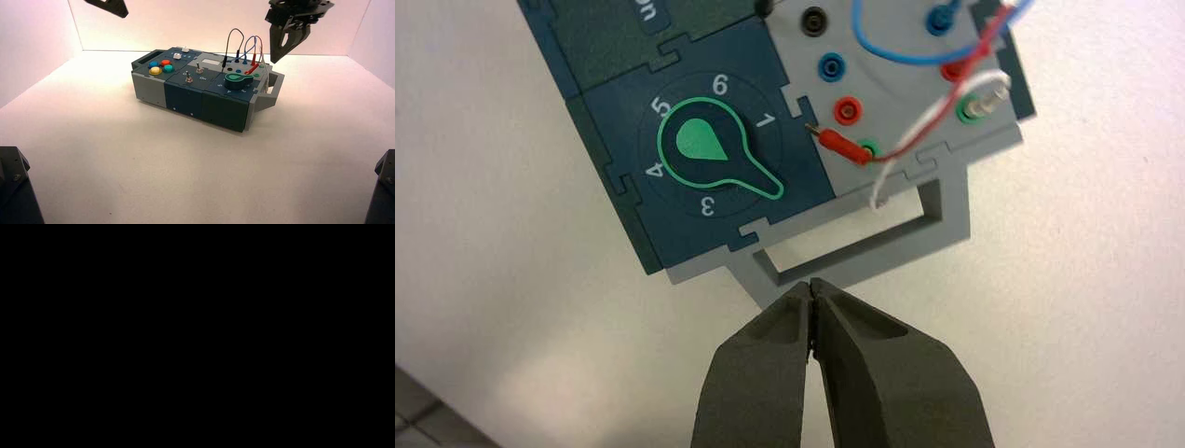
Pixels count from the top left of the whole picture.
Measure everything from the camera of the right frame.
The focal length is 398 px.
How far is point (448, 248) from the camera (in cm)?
30.2
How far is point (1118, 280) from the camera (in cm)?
29.6
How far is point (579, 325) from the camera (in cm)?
31.0
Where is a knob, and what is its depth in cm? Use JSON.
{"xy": [707, 146], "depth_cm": 18.1}
